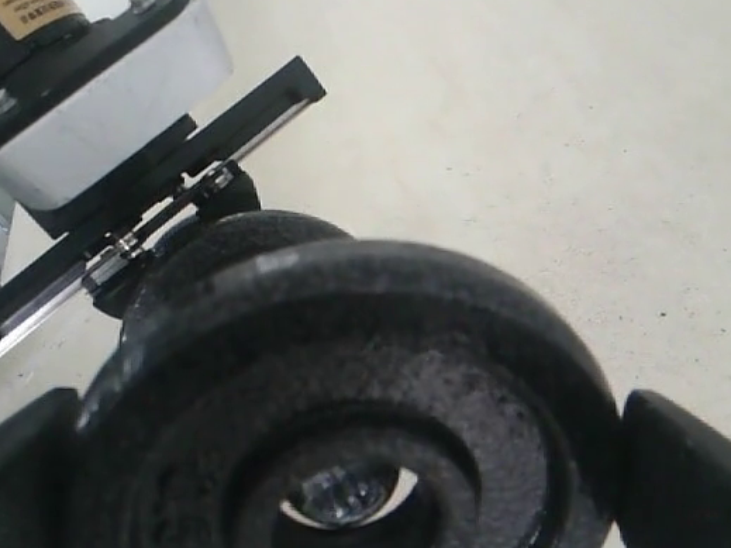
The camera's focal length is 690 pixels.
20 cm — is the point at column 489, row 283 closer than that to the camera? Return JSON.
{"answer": true}

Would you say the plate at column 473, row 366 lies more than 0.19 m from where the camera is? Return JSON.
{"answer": false}

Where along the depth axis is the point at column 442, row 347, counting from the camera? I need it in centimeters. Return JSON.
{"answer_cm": 10.6}

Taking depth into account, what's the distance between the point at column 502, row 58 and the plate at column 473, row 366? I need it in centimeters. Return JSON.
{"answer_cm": 44.9}

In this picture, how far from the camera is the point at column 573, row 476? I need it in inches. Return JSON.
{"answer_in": 4.5}

